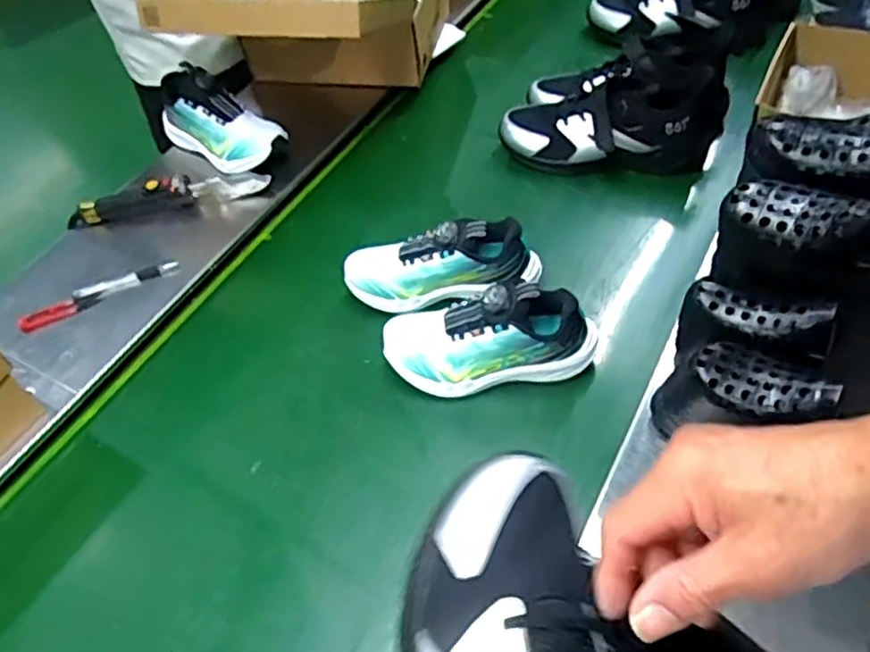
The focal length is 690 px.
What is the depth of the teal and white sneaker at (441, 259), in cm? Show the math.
Opposite edges: (346, 286), (525, 244)
True size across the line of sight ≈ 22.2 cm
Apparent size = √((525 - 346)² + (286 - 244)²) = 184 px
Depth = focal length · true size / apparent size = 690 · 22.2 / 184 = 83.2 cm
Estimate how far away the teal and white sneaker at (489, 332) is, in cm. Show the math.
Opposite edges: (383, 357), (594, 322)
True size across the line of sight ≈ 23.2 cm
Apparent size = √((594 - 383)² + (357 - 322)²) = 214 px
Depth = focal length · true size / apparent size = 690 · 23.2 / 214 = 74.8 cm
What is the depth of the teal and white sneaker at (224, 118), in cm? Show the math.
Opposite edges: (160, 83), (266, 160)
True size across the line of sight ≈ 19.3 cm
Apparent size = √((266 - 160)² + (160 - 83)²) = 131 px
Depth = focal length · true size / apparent size = 690 · 19.3 / 131 = 101.7 cm
